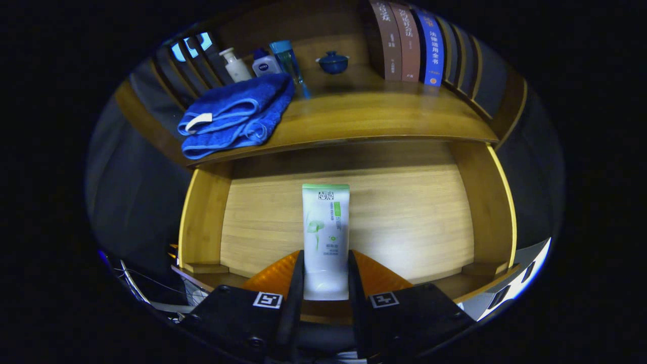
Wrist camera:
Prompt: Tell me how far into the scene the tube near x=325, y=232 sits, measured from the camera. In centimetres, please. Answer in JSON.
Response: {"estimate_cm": 12.3}

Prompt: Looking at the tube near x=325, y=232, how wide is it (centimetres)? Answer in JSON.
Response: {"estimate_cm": 3.5}

